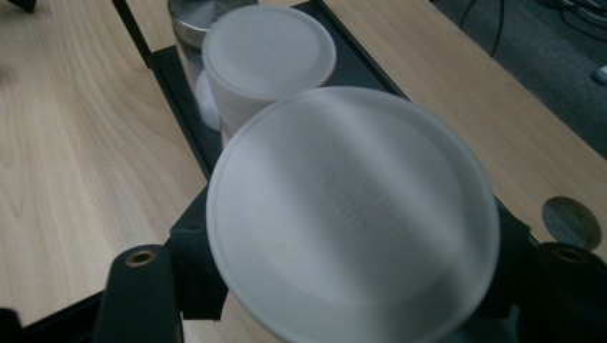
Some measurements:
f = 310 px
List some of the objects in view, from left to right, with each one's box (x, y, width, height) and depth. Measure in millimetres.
black tray: [142, 1, 263, 178], 312 mm
clear glass jar: [167, 0, 91, 131], 176 mm

